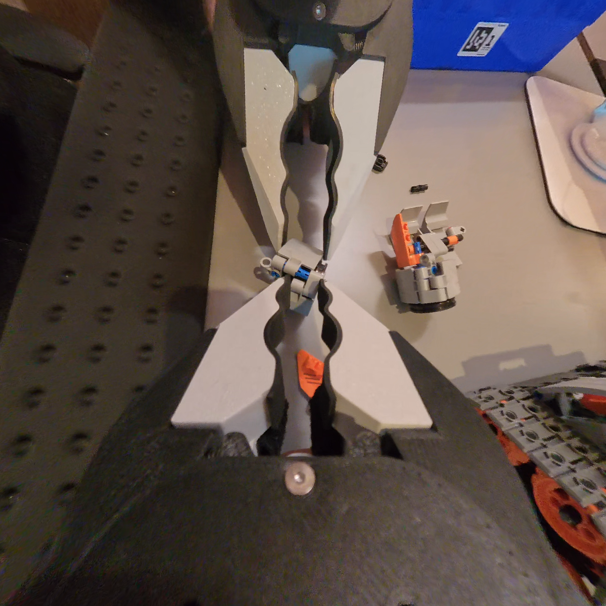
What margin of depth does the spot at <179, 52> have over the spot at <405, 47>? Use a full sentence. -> Depth-wise, the spot at <179, 52> exceeds the spot at <405, 47> by 8.3 cm.
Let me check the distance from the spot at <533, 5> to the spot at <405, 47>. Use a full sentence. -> Measured point to point, the spot at <533, 5> and the spot at <405, 47> are 27.9 cm apart.
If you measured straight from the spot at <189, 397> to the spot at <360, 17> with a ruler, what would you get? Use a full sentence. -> The direct distance between the spot at <189, 397> and the spot at <360, 17> works out to 17.2 cm.
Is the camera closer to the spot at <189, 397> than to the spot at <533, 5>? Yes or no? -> Yes
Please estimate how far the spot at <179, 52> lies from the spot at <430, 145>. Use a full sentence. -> The actual distance between the spot at <179, 52> and the spot at <430, 145> is close to 24.2 cm.
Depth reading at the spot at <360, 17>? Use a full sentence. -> The spot at <360, 17> lies at roughly 11.6 cm from the camera.
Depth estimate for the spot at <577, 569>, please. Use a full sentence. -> Looking through the camera, the spot at <577, 569> is about 13.8 cm away.
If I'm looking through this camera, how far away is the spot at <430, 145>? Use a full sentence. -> In camera coordinates, the spot at <430, 145> has a depth of 26.1 cm.
